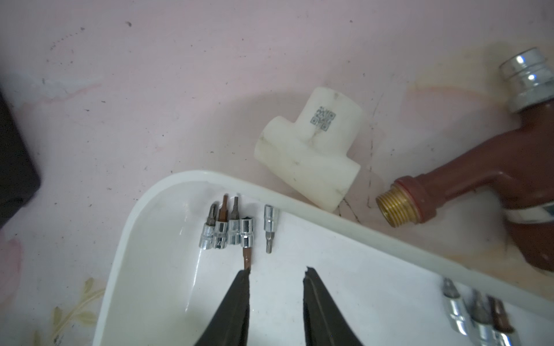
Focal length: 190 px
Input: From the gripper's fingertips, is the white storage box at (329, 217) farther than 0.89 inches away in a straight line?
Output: yes
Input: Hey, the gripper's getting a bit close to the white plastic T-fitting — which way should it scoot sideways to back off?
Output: left
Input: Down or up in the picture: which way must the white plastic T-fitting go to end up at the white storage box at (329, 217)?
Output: down
